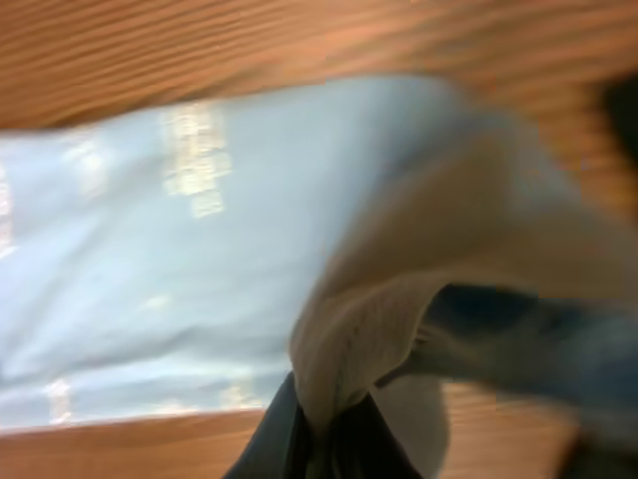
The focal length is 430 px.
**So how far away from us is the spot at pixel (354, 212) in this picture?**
8.6 in

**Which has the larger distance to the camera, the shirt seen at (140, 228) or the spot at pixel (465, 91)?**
the shirt seen at (140, 228)

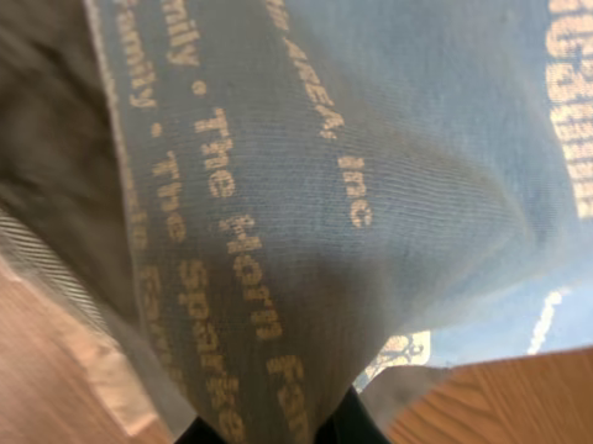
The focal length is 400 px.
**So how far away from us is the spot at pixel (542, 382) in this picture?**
11.7 in

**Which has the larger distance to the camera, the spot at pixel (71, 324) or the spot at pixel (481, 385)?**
the spot at pixel (481, 385)

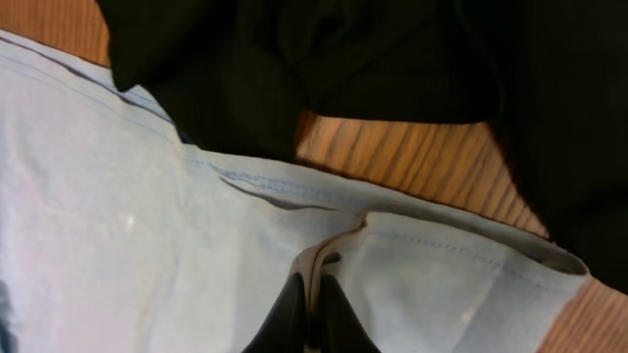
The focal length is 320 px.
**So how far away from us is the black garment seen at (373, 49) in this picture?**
5.0 in

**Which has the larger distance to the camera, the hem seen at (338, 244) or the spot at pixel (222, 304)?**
the spot at pixel (222, 304)

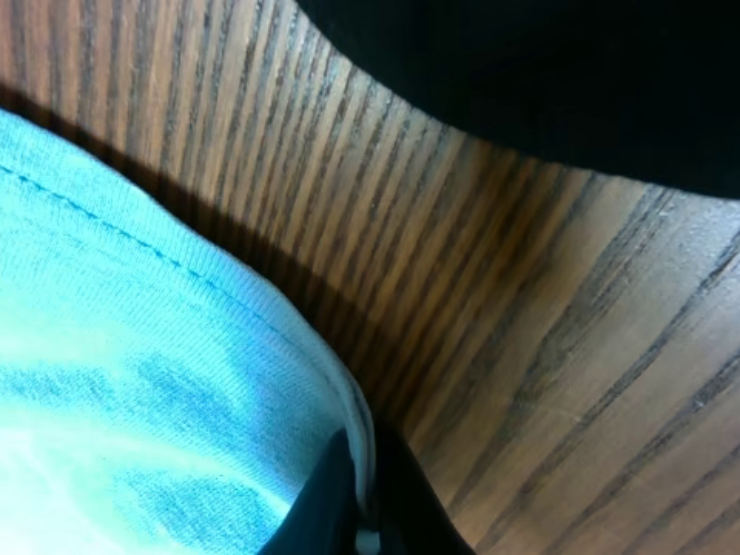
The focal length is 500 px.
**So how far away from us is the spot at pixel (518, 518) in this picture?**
3.8 in

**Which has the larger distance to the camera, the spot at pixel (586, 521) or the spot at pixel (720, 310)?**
the spot at pixel (586, 521)

